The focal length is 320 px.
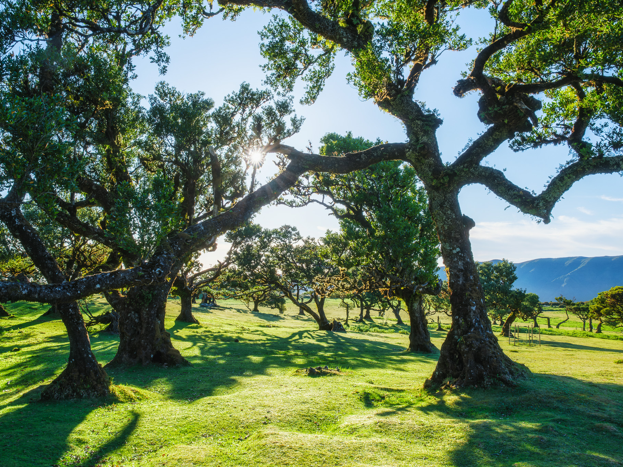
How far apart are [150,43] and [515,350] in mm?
29563

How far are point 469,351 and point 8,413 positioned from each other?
37.2ft

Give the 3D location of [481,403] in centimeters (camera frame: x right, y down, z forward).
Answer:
(380, 382, 730)

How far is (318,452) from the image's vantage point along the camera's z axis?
487 centimetres

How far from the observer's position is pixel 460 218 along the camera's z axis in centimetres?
972

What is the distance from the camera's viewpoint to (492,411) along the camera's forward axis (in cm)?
692

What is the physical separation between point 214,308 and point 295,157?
2058 inches

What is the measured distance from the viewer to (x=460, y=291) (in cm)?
907

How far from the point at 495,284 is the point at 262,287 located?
32.5 metres

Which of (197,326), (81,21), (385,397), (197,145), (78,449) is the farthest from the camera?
(197,326)

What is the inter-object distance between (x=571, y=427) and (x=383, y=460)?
352 cm

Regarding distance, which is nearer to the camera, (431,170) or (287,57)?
(431,170)

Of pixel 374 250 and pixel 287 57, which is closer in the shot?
pixel 287 57

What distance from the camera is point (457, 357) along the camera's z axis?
8917 mm

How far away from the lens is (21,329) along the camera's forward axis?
830 inches

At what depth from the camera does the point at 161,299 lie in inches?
531

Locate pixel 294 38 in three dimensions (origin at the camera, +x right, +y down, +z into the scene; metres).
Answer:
(-0.68, -7.58, 12.29)

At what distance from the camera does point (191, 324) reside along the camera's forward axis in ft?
98.1

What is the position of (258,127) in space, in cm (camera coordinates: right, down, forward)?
(-269, -531, 1576)

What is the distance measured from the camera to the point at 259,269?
35.2m

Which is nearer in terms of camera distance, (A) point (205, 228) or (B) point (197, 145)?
(A) point (205, 228)

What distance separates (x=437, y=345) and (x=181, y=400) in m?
25.7

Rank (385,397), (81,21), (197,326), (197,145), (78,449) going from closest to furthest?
1. (78,449)
2. (385,397)
3. (81,21)
4. (197,145)
5. (197,326)
